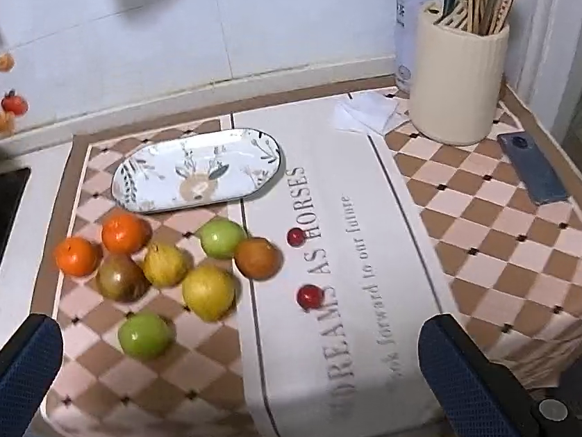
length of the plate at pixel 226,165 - 28.4 cm
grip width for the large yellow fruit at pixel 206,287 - 6.6 cm
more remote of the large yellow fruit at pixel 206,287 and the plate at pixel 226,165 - The plate
